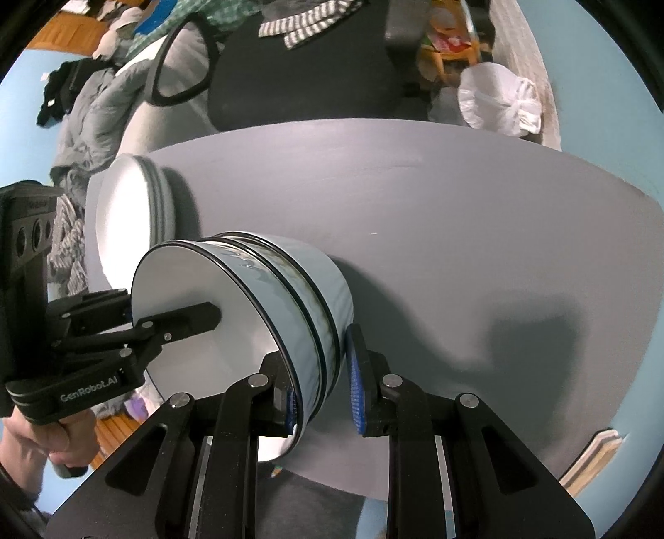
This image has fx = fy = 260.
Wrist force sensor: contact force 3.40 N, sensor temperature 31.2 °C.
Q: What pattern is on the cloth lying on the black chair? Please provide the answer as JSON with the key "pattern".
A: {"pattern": "striped"}
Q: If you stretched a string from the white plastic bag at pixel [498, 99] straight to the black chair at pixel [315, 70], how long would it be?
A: Around 37.4 centimeters
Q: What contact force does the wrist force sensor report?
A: The wrist force sensor reports a contact force of 3.40 N.
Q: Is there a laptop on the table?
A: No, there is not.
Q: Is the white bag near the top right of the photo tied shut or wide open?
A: The white bag is tied shut.
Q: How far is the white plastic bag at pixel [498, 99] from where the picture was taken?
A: Around 33.9 centimeters
